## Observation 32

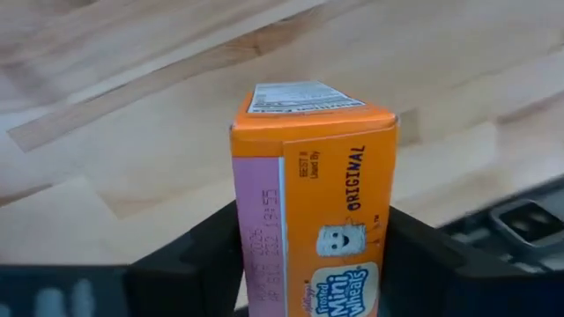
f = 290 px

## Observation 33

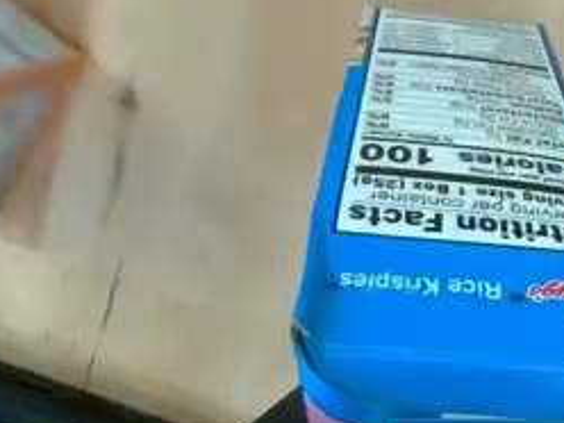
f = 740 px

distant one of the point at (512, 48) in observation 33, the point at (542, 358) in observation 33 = point at (512, 48) in observation 33
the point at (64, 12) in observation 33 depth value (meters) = 0.246
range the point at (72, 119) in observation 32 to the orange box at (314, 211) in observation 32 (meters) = 0.184
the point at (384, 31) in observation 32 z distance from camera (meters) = 0.190
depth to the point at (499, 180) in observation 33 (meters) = 0.094
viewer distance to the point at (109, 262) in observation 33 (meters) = 0.270
